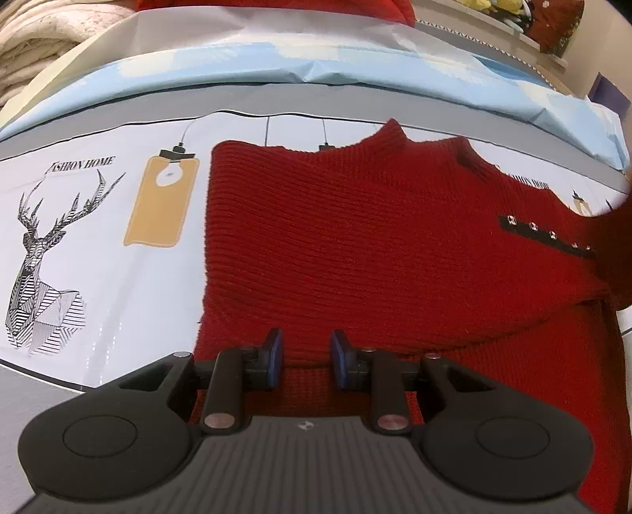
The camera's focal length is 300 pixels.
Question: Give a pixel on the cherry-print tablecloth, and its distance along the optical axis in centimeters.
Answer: I'd need a view that shows the cherry-print tablecloth, and this one doesn't.

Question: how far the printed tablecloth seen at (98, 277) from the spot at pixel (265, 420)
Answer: ~23.1 cm

